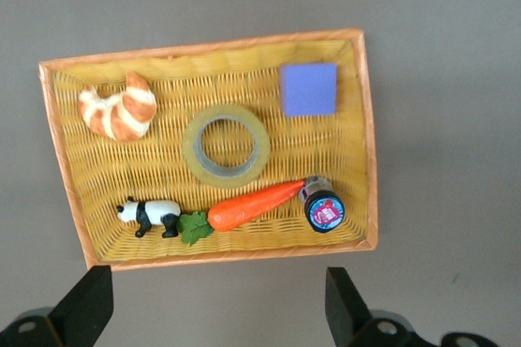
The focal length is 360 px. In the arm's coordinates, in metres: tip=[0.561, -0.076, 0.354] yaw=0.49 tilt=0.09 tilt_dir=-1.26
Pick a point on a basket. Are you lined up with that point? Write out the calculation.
Basket: pixel (189, 77)
Where the gripper would land: (238, 149)
Error right in the image ≈ -0.064 m
Error up in the image ≈ 0.101 m
Image right, in the arm's axes = (cos(yaw), sin(yaw)) = (cos(0.49), sin(0.49)) = (0.882, 0.471)
Image up, in the arm's axes = (-sin(yaw), cos(yaw)) = (-0.471, 0.882)
Move = error right · image right + error up · image up = -0.064 · (0.882, 0.471) + 0.101 · (-0.471, 0.882) = (-0.104, 0.059) m
Goal = tip + move = (0.561, -0.076) + (-0.104, 0.059) = (0.457, -0.017) m
Distance to move = √((-0.104)² + 0.059²) = 0.120 m
Lined up (within 0.02 m)? 0.120 ≥ 0.02, so no
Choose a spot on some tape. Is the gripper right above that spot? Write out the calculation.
Tape: pixel (215, 174)
Where the gripper would land: (238, 149)
Error right in the image ≈ -0.031 m
Error up in the image ≈ -0.026 m
Image right, in the arm's axes = (cos(yaw), sin(yaw)) = (cos(0.49), sin(0.49)) = (0.882, 0.471)
Image up, in the arm's axes = (-sin(yaw), cos(yaw)) = (-0.471, 0.882)
Move = error right · image right + error up · image up = -0.031 · (0.882, 0.471) + (-0.026) · (-0.471, 0.882) = (-0.015, -0.038) m
Goal = tip + move = (0.561, -0.076) + (-0.015, -0.038) = (0.546, -0.114) m
Distance to move = √((-0.015)² + (-0.038)²) = 0.041 m
Lined up (within 0.02 m)? 0.041 ≥ 0.02, so no
